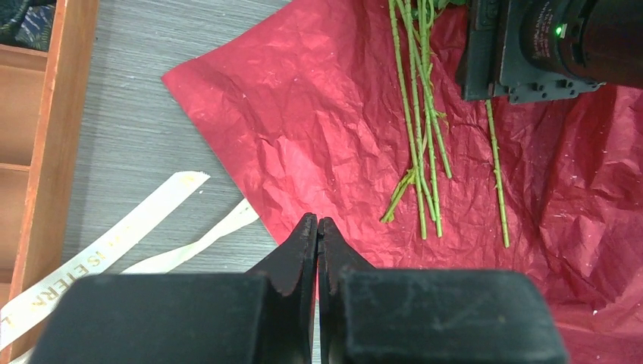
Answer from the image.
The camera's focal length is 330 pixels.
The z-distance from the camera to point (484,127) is 377mm.
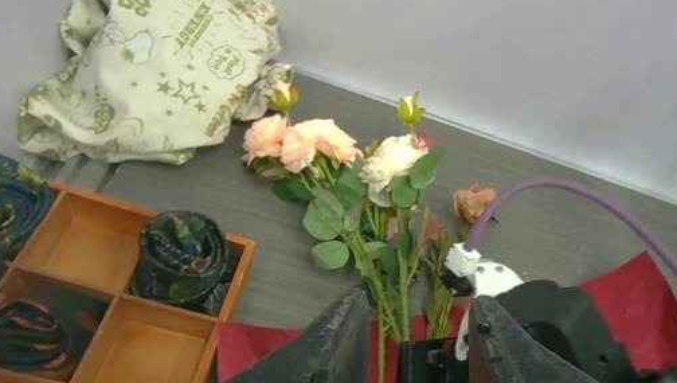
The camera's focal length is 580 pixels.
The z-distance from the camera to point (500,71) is 750mm.
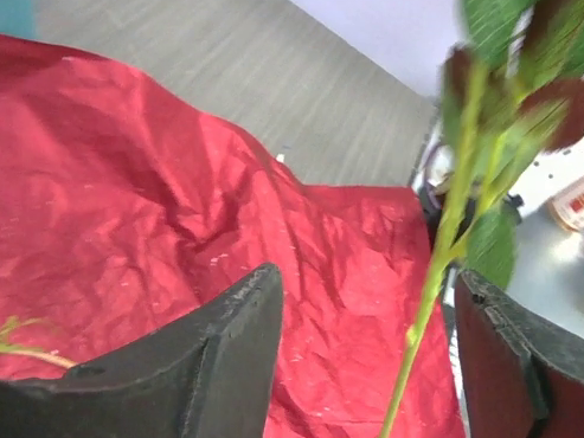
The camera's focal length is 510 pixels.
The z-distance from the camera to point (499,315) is 95mm.
